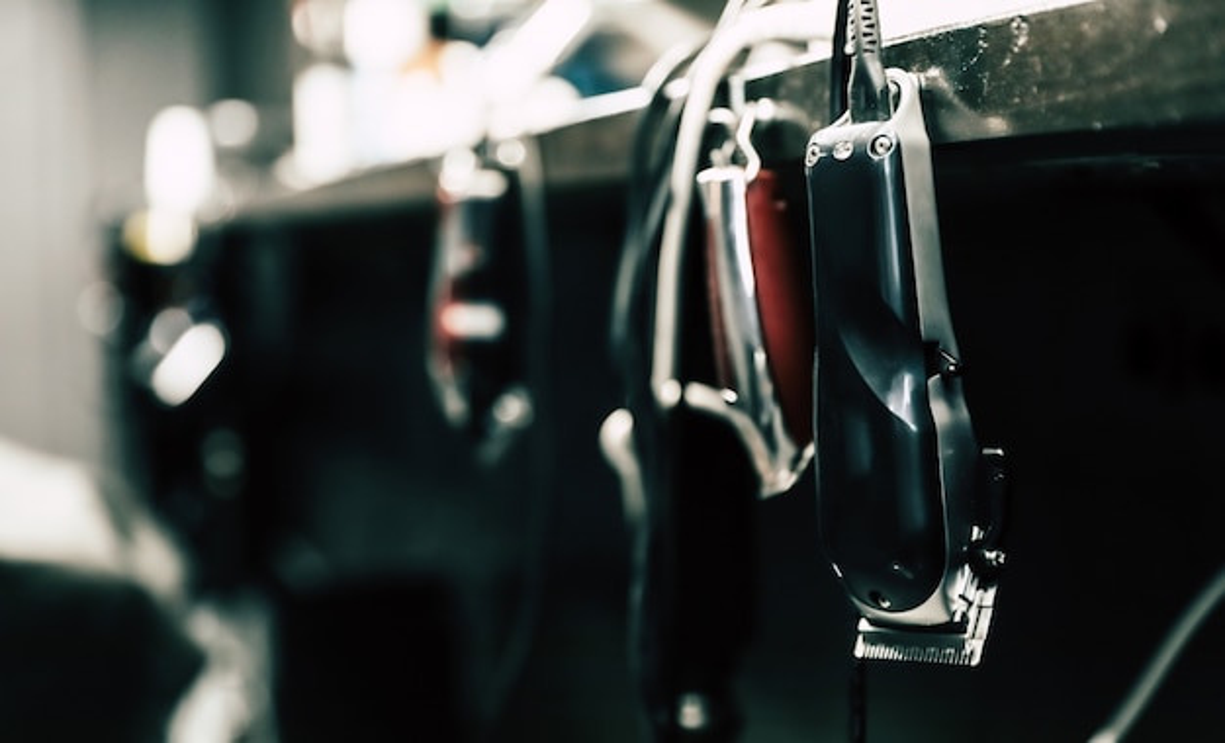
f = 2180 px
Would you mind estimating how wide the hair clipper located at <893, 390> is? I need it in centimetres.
Looks like 4.3 centimetres.
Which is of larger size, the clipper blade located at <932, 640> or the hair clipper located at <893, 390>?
That would be the hair clipper.
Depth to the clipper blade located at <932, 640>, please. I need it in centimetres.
Roughly 66.8 centimetres.
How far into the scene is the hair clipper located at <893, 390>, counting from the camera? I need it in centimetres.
Maybe 65.1 centimetres.
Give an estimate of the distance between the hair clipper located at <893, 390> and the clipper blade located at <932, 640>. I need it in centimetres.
approx 8.0 centimetres
